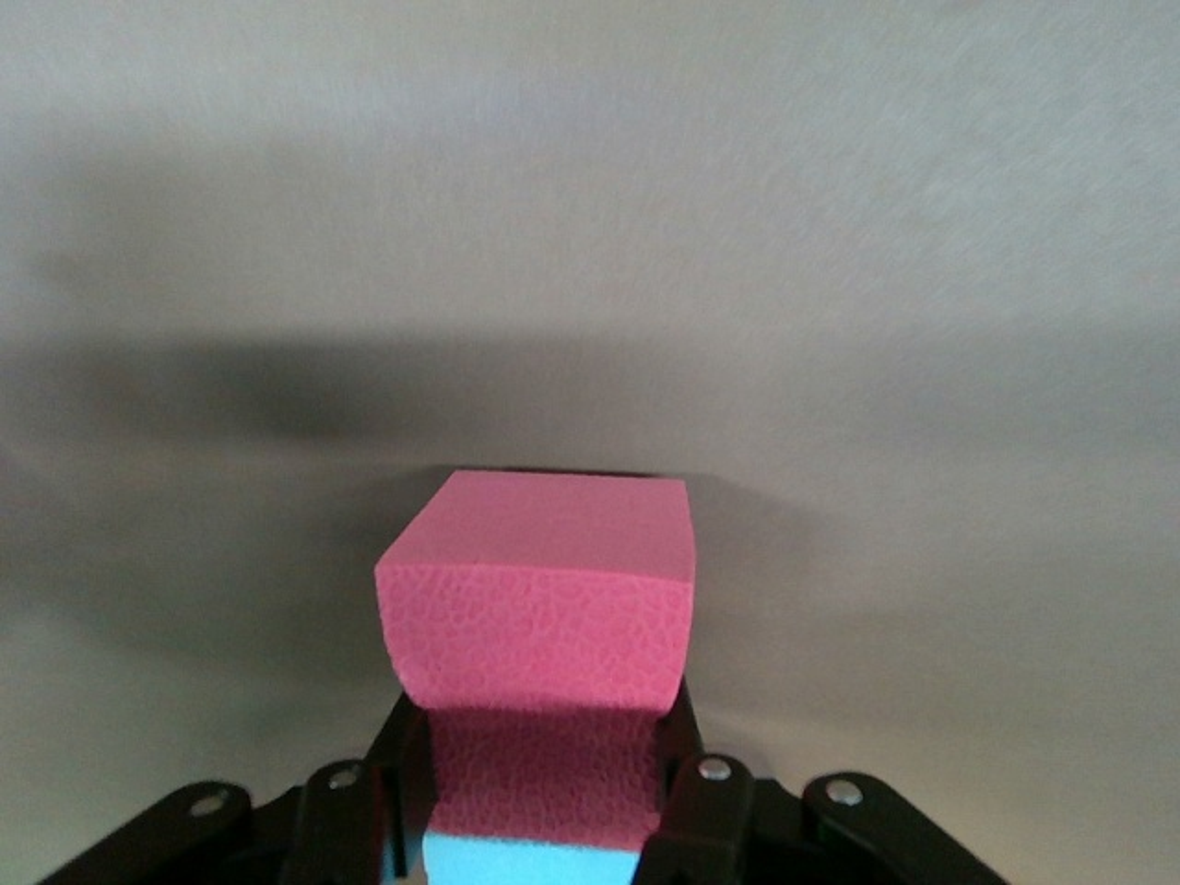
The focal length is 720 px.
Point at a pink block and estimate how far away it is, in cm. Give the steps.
Pixel: (535, 590)
Edge pixels: (378, 588), (691, 595)
Span in the image = √((691 - 378)² + (595 - 588)²) = 313 px
Real span ≈ 5.6 cm
Depth = focal length · real span / span in the image = 720 · 5.6 / 313 = 12.9 cm
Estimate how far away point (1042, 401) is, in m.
0.18
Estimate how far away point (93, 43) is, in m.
0.19
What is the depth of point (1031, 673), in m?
0.20
